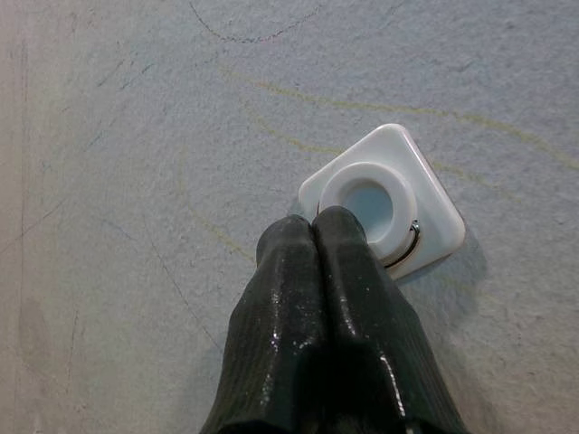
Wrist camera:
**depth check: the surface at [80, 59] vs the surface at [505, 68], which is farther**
The surface at [80, 59]

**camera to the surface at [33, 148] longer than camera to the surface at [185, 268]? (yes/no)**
Yes

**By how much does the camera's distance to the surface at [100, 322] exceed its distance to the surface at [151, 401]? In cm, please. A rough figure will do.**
3cm

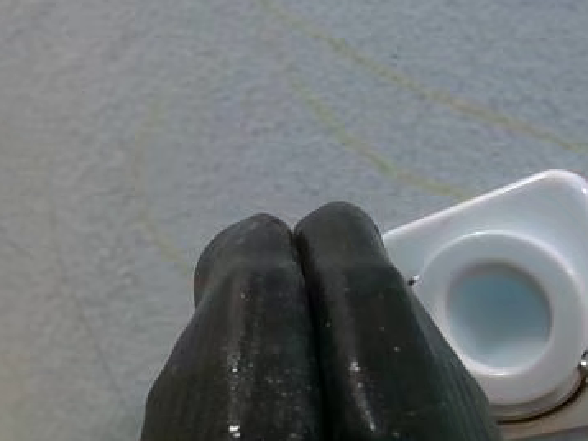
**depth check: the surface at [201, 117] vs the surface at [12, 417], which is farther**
The surface at [12, 417]

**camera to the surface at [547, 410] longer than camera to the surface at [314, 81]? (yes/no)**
No

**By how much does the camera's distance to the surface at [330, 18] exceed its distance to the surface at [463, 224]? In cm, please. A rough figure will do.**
2cm

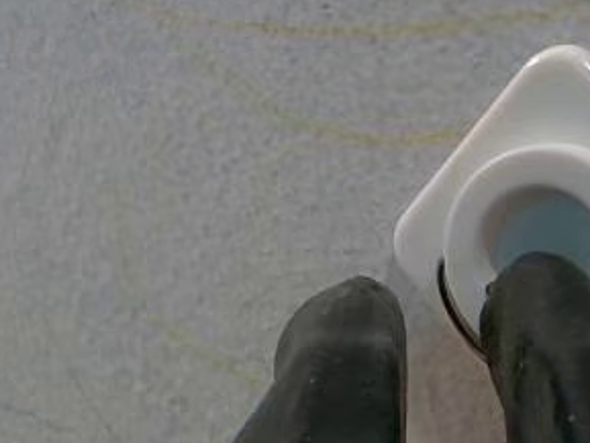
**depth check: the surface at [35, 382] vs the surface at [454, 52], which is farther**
The surface at [35, 382]

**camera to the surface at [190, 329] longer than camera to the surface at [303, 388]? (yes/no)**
Yes

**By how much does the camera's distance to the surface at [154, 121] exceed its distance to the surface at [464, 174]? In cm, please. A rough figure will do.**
5cm

